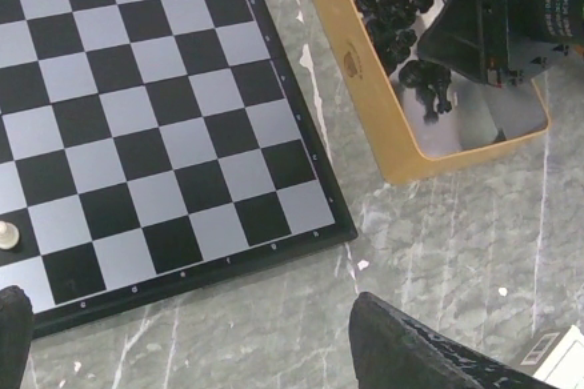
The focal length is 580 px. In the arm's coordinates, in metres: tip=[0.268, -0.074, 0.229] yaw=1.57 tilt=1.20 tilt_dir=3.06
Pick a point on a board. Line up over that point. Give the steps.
Board: pixel (86, 107)
Where the gripper would land: (127, 361)
Error right in the image ~ -0.037 m
Error up in the image ~ 0.161 m
Image right, in the arm's axes = (cos(yaw), sin(yaw)) = (cos(1.57), sin(1.57)) = (0.001, 1.000)
Image up, in the arm's axes = (-sin(yaw), cos(yaw)) = (-1.000, 0.001)
Move = error right * image right + error up * image up = -0.037 * (0.001, 1.000) + 0.161 * (-1.000, 0.001) = (-0.161, -0.037) m
New position = tip + move = (0.268, -0.074) + (-0.161, -0.037) = (0.107, -0.111) m
Distance to move = sqrt((-0.161)**2 + (-0.037)**2) = 0.165 m
Lined up before the move (within 0.02 m)? 0.165 >= 0.02, so no
